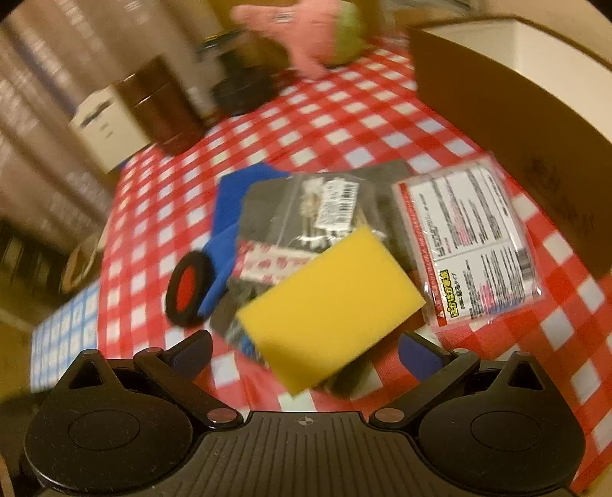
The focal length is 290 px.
From the camera's angle, does the pink plush head right if it's pushed away from the printed plastic packet located at (466, 232)?
no
Which of the yellow sponge or the pink plush sits with a smaller gap to the image's upper border?
the pink plush
Would the pink plush need a longer hook than the printed plastic packet located at (466, 232) to pull it in to the camera?
yes
After releasing the printed plastic packet located at (466, 232), which way in the camera image should the wrist move to get to the yellow sponge, right or left?
left
Towing the printed plastic packet located at (466, 232) and the pink plush away from the lens together, is the printed plastic packet located at (466, 232) the trailing one?
yes
